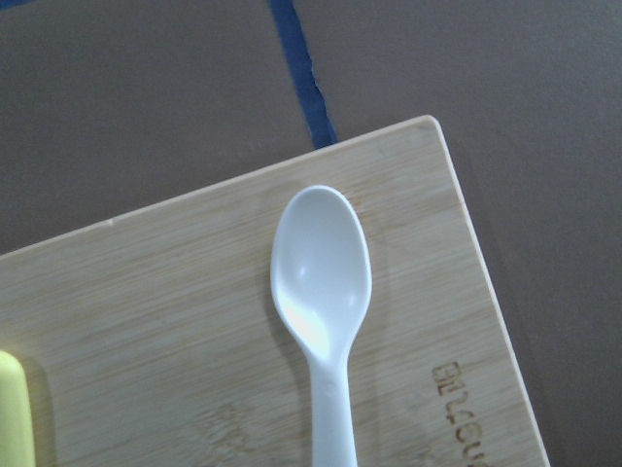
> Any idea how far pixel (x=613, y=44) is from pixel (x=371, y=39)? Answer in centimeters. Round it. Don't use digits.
ten centimetres
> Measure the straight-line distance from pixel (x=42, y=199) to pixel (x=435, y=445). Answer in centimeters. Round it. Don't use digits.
seventeen centimetres
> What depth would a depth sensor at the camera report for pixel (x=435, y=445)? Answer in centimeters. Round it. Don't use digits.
sixteen centimetres
